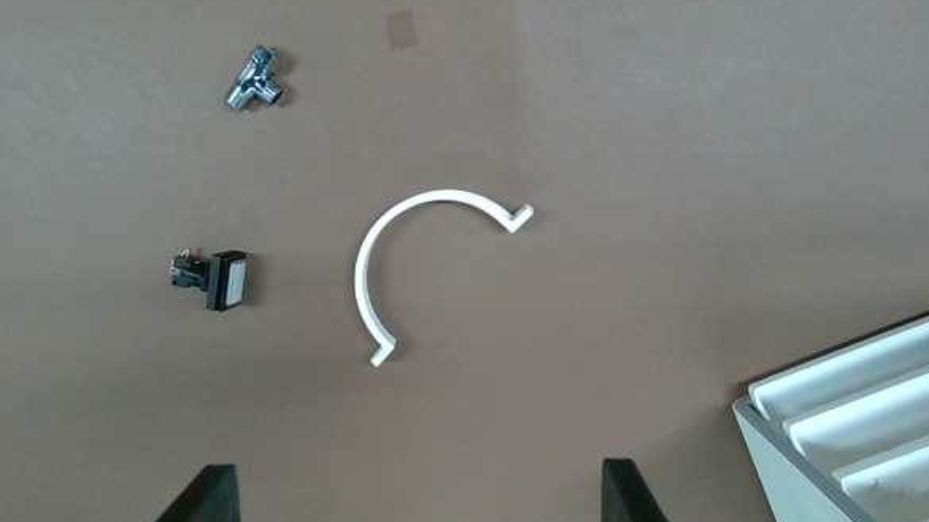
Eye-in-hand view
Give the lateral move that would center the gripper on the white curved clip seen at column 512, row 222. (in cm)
5.3 centimeters to the right, more or less.
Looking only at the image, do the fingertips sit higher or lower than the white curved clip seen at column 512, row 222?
In the image, the fingertips appear lower than the white curved clip seen at column 512, row 222.
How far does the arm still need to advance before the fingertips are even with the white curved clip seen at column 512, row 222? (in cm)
37.6 centimeters more.
